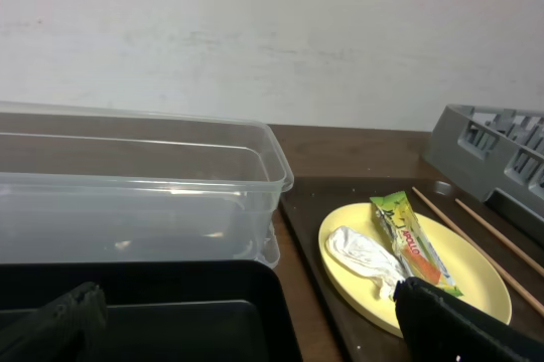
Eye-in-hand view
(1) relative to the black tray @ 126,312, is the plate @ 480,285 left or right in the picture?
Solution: right
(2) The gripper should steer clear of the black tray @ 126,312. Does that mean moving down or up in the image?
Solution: up
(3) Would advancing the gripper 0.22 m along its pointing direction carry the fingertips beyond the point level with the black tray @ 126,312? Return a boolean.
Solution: True
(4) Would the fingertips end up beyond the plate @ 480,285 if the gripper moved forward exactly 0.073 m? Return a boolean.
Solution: False
